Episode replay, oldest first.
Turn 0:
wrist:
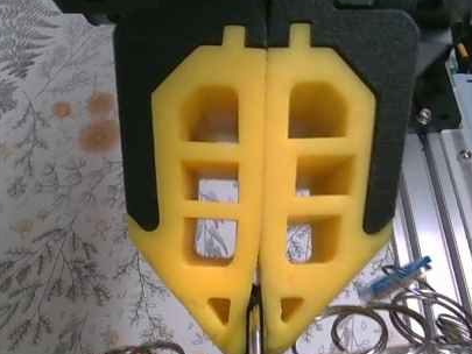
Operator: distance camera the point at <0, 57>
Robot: 50.4 centimetres.
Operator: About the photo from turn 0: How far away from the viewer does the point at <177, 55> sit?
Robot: 8.0 centimetres.
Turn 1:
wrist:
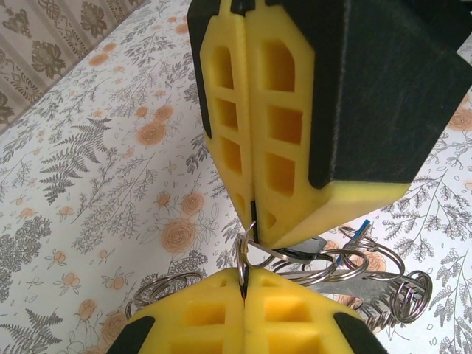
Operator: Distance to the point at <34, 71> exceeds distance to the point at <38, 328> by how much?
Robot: 25.2 centimetres.
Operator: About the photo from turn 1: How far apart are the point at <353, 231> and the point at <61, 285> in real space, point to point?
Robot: 31.6 centimetres.
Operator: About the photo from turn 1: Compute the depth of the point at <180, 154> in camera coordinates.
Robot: 38.7 centimetres.
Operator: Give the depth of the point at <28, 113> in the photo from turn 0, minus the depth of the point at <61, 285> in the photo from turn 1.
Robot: 14.5 centimetres.
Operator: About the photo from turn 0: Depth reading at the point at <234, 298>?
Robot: 8.8 centimetres.
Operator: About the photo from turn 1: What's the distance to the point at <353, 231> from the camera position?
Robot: 28.4 centimetres.
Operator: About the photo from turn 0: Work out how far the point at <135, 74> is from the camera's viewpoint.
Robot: 8.1 centimetres.
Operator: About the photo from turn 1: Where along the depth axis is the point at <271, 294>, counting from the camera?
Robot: 7.3 centimetres.
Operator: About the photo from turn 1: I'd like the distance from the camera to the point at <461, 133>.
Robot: 33.3 centimetres.
